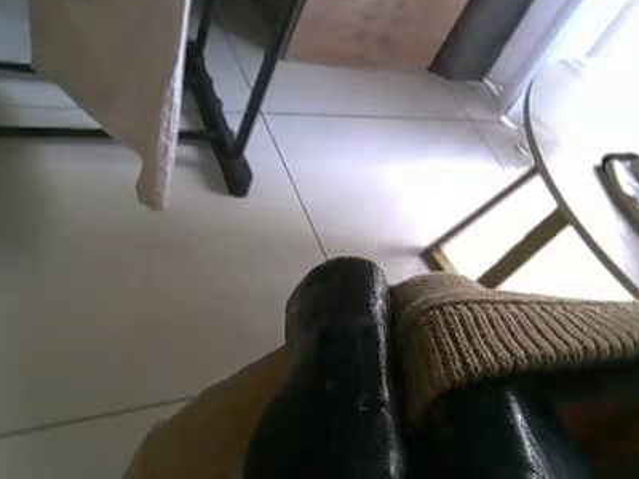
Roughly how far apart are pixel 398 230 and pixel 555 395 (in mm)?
1151

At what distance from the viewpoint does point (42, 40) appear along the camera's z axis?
2.697 ft

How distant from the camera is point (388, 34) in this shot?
1567 mm

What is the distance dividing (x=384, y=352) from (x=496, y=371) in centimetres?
1.2

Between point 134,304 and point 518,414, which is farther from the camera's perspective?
point 134,304

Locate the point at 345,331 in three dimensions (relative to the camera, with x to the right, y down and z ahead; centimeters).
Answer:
(0.3, 1.0, 6.9)

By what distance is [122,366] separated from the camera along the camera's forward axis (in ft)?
2.778

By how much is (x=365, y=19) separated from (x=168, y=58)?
3.079ft

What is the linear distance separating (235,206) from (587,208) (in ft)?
1.998

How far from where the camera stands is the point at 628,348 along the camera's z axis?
0.066 m

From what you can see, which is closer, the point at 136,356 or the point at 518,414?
the point at 518,414

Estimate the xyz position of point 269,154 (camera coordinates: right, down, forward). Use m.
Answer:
(-0.096, -0.161, 1.219)

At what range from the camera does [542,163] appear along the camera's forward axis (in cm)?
66.5

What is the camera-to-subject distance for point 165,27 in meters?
0.648

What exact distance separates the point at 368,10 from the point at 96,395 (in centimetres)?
106.4

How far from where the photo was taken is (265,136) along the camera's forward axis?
1.250 m

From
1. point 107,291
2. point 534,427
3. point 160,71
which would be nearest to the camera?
point 534,427

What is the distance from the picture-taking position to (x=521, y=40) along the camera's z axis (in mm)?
1547

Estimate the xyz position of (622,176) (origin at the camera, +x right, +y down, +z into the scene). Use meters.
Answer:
(0.334, -0.069, 0.699)

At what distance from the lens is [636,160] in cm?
73.0

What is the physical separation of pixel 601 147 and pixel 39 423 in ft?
2.464

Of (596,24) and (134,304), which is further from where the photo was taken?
(596,24)

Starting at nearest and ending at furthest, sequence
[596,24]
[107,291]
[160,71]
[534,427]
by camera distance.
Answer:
1. [534,427]
2. [160,71]
3. [107,291]
4. [596,24]
